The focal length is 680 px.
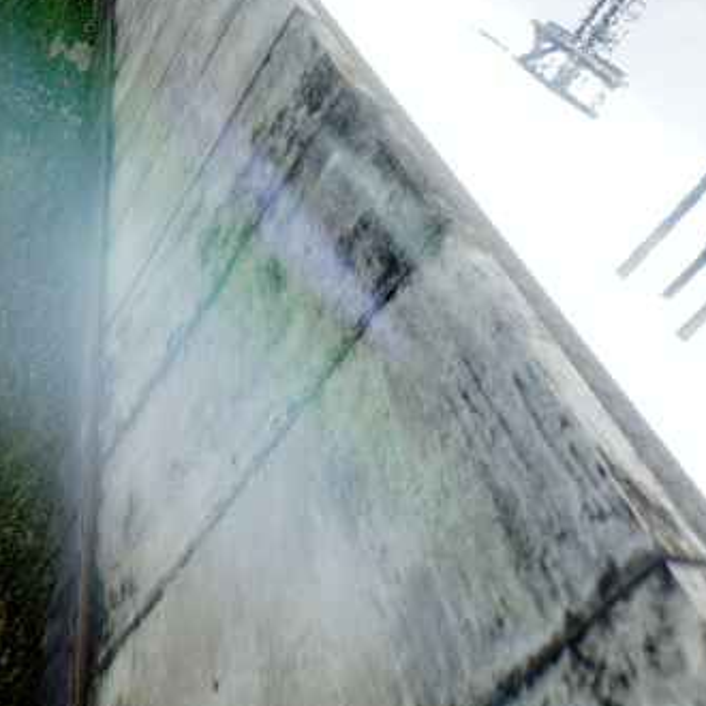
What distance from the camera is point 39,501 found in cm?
490

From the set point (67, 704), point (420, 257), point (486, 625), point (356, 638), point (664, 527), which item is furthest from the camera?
point (67, 704)

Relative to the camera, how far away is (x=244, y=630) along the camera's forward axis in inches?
105

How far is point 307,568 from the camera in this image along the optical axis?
2.45 meters

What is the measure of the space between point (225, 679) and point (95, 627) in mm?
1447

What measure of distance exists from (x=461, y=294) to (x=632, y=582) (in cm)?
92

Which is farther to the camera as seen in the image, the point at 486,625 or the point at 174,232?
the point at 174,232

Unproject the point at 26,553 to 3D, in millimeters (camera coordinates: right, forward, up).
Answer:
(-2001, 4513, -1173)

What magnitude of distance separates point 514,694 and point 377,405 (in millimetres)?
910

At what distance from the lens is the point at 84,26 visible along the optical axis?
11246 millimetres

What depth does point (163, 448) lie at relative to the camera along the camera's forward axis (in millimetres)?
3739

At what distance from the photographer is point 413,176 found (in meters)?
2.54

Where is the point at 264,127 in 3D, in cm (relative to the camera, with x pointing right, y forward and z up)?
(-52, 382, 132)

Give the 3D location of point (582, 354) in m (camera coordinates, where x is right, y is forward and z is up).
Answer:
(4.82, 14.58, 0.08)

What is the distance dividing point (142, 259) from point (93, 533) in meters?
1.91

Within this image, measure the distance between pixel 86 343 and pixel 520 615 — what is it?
4602mm

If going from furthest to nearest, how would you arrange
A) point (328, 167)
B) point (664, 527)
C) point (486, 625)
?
point (328, 167) > point (486, 625) > point (664, 527)

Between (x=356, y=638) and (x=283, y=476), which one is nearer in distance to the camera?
(x=356, y=638)

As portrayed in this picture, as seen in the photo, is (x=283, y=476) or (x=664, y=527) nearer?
(x=664, y=527)

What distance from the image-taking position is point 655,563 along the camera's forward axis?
148cm

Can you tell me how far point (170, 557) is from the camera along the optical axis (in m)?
3.33

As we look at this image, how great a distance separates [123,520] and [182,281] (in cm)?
137

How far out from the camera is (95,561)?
4.10 m
